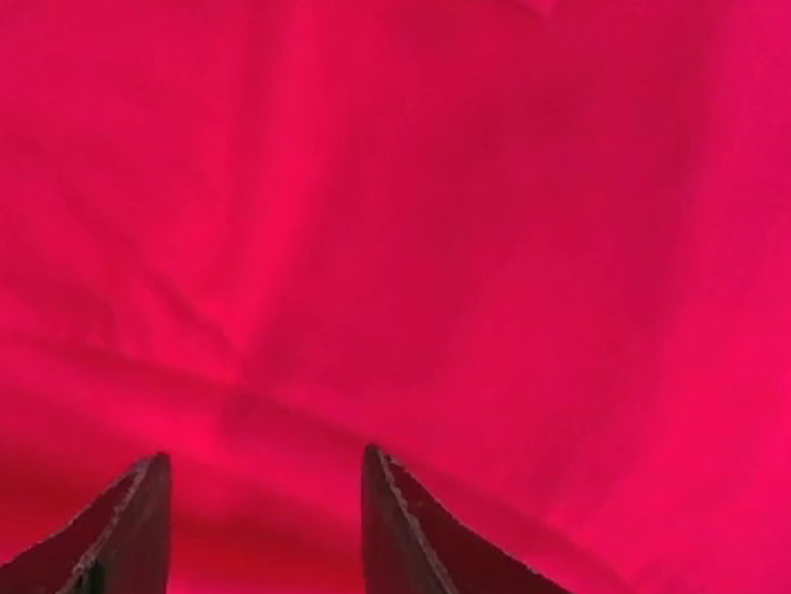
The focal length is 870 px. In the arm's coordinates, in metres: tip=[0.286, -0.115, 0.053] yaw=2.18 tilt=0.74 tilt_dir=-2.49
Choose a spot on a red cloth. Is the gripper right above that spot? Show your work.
Red cloth: pixel (528, 160)
Where the gripper would land: (271, 429)
Offset right in the picture ≈ 0.053 m
Offset up in the picture ≈ 0.056 m
Picture right, in the arm's axes = (cos(yaw), sin(yaw)) = (cos(2.18), sin(2.18)) = (-0.572, 0.820)
Picture up, in the arm's axes = (-sin(yaw), cos(yaw)) = (-0.820, -0.572)
Move = offset right × picture right + offset up × picture up = 0.053 × (-0.572, 0.820) + 0.056 × (-0.820, -0.572) = (-0.076, 0.011) m
Target = tip + move = (0.286, -0.115) + (-0.076, 0.011) = (0.210, -0.104) m
Length of the move = √((-0.076)² + 0.011²) = 0.077 m
Lined up (within 0.02 m)? 0.077 ≥ 0.02, so no
